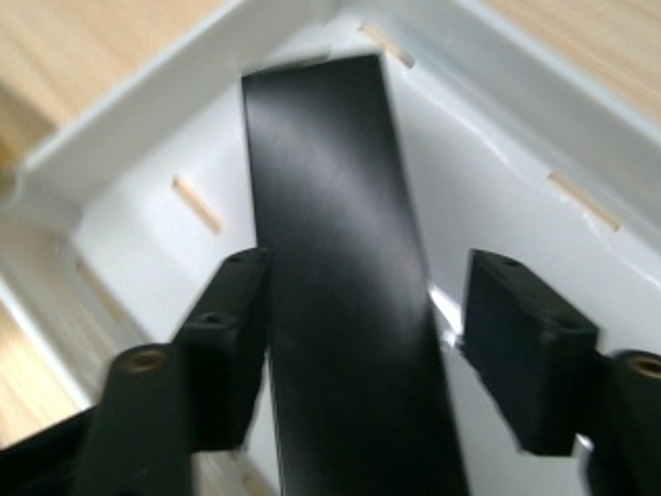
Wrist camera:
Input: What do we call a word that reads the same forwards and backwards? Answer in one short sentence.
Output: It is called a palindrome.
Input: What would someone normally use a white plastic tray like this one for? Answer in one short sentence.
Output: It is normally used for holding or organizing small items.
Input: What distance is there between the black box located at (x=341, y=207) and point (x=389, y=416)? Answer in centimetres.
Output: 6.3 cm
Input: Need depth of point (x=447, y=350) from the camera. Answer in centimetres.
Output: It's 17.7 cm away.
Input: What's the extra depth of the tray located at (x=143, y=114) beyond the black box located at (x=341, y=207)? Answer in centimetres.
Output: By about 4.7 cm.
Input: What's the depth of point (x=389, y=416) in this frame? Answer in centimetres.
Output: Approximately 12.6 cm.
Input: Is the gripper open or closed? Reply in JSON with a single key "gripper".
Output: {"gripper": "open"}
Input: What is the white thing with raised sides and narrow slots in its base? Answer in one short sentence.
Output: It is a shallow white plastic tray or basket.
